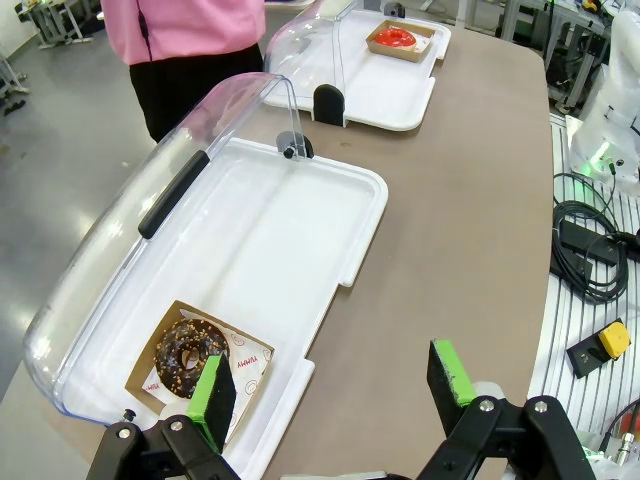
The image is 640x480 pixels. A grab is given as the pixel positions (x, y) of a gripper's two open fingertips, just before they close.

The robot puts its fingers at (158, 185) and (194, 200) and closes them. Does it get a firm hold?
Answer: Yes

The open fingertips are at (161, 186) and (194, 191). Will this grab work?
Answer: Yes

